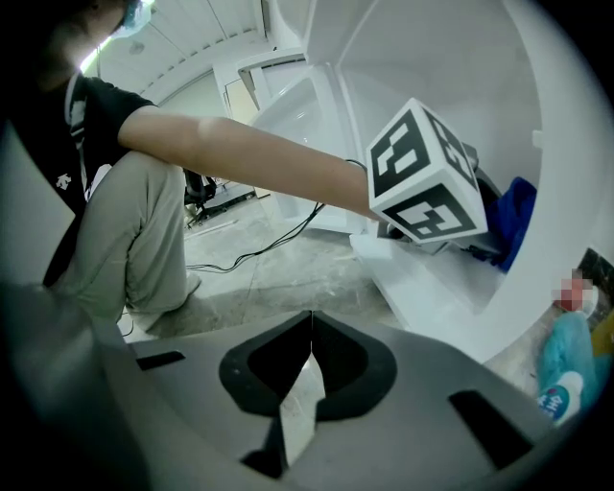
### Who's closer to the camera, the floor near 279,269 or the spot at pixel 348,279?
spot at pixel 348,279

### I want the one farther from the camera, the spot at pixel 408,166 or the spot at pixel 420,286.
spot at pixel 420,286

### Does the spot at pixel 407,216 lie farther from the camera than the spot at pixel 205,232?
no

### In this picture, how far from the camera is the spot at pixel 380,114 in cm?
17.9

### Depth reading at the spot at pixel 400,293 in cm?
16.4

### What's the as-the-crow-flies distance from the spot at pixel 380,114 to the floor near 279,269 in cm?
39.1

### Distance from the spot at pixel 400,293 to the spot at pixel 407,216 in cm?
12.2

